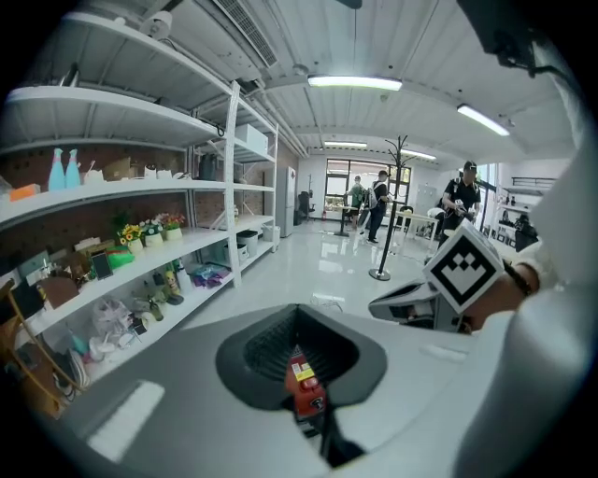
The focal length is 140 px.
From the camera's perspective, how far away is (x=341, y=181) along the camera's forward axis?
500.7cm

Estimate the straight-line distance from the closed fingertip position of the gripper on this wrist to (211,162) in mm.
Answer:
1180

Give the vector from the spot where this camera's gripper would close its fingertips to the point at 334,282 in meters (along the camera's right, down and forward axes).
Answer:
(0.413, 0.415, 1.407)

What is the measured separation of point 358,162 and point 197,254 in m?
5.671

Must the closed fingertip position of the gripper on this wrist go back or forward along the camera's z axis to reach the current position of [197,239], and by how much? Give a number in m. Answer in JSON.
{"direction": "forward", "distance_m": 0.793}

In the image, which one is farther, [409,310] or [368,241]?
[368,241]

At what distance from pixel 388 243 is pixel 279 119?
2.880 m

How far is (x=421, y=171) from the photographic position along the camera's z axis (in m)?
4.059

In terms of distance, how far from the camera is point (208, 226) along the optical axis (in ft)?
4.450

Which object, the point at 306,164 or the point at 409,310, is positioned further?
the point at 306,164

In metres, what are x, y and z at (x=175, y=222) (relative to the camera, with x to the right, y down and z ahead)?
(-0.891, -0.133, 0.834)

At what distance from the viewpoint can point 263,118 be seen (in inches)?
83.43

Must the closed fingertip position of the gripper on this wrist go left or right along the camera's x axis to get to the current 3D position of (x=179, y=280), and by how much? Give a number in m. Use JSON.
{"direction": "left", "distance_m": 0.901}

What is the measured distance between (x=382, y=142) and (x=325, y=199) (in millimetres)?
2831

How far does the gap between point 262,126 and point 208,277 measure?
71.84 inches

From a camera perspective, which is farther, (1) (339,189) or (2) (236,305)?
(1) (339,189)

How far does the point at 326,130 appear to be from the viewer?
10.115ft

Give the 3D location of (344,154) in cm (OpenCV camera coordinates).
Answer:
(178.0, -328.9, 471.6)

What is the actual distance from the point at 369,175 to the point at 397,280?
459.6 centimetres

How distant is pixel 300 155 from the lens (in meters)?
4.811

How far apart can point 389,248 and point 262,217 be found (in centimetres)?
255.8

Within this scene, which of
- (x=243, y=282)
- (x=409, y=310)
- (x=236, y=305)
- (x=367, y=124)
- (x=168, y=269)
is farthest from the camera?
(x=367, y=124)

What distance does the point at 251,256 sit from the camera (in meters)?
1.585

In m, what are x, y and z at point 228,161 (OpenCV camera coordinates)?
(-0.561, -0.644, 0.993)

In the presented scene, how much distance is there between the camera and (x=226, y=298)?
45.41 inches

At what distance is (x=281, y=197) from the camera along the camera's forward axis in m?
2.766

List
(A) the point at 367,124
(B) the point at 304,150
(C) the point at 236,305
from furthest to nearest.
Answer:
1. (B) the point at 304,150
2. (A) the point at 367,124
3. (C) the point at 236,305
